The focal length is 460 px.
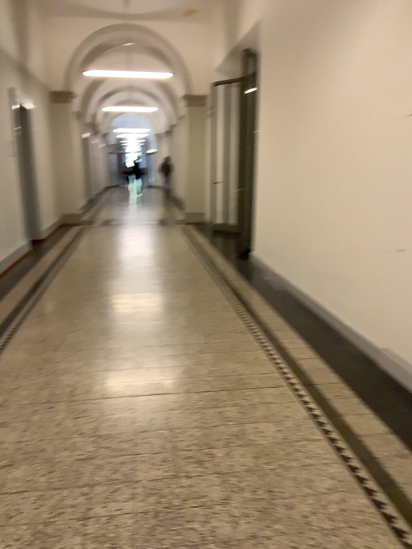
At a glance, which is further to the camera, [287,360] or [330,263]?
[330,263]

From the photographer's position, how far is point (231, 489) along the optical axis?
207 centimetres

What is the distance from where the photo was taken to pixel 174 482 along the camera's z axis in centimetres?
210

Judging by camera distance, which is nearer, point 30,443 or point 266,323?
point 30,443

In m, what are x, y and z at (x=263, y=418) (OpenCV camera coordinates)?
(0.33, 0.84, 2.63)

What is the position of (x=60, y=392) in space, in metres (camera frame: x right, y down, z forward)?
(-0.93, 0.76, 2.91)

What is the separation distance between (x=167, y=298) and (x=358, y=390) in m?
2.45

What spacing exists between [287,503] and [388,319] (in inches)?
68.3

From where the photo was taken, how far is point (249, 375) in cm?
318

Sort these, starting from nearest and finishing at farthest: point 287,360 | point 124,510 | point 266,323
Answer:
point 124,510 → point 287,360 → point 266,323

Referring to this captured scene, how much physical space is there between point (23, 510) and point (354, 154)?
3.30 m

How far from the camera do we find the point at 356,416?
266 centimetres

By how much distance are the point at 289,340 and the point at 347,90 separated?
2.13 m

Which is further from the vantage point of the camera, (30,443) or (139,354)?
(139,354)

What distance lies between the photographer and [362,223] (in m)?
3.62

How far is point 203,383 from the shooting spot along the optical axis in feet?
10.0

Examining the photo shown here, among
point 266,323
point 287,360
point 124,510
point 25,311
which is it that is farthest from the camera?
point 25,311

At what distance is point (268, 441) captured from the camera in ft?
7.91

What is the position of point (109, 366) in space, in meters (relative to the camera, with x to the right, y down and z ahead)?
(-0.70, 0.67, 3.29)

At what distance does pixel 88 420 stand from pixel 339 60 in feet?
11.4

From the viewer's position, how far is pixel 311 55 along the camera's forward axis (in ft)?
14.9

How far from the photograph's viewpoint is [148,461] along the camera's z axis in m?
2.25

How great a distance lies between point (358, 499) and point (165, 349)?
1926 millimetres
